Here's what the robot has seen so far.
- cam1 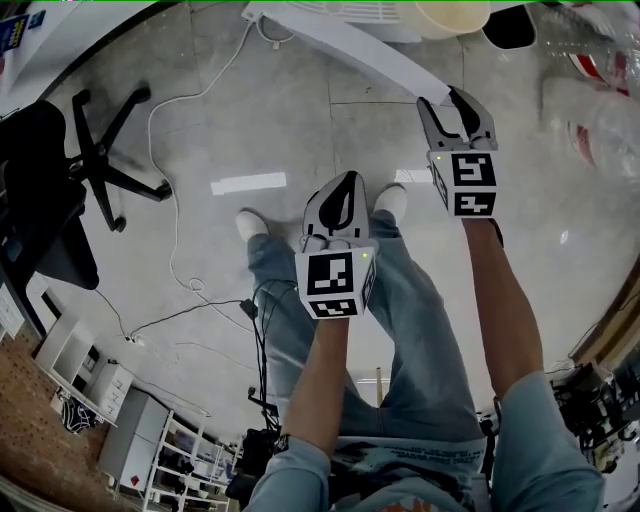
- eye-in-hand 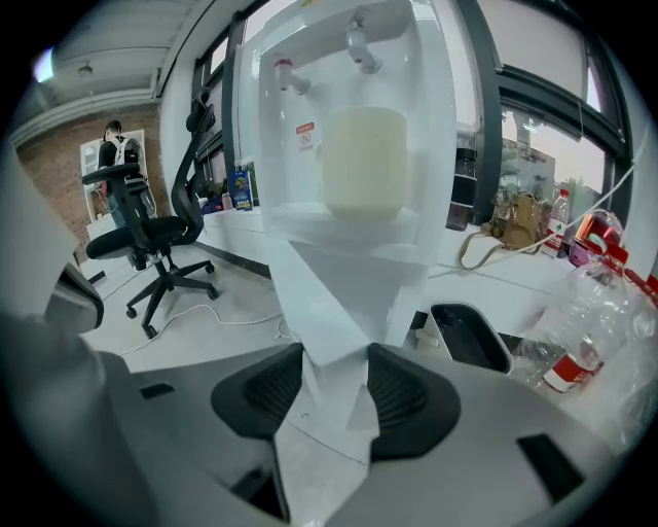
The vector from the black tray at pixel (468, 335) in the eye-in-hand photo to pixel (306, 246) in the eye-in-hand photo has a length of 525 mm.
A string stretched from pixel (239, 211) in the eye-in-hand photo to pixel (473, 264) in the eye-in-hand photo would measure 1218 mm.
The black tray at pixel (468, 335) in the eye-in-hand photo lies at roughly 356 mm from the camera.
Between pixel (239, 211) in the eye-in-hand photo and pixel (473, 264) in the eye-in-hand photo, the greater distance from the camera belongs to pixel (239, 211) in the eye-in-hand photo.
